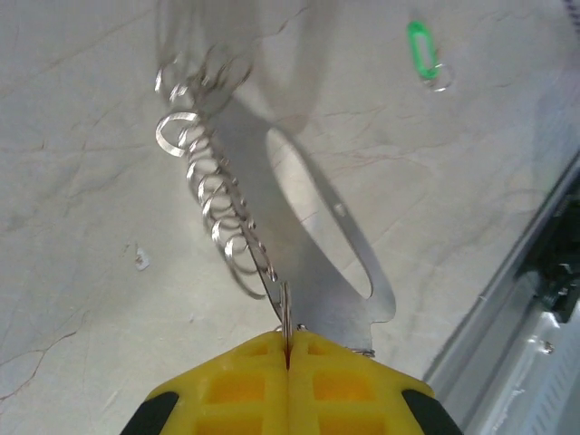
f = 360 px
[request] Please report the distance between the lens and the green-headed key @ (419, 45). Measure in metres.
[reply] 0.282 m
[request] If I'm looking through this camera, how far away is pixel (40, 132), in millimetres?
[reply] 145 mm
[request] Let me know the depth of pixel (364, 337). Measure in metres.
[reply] 0.212 m
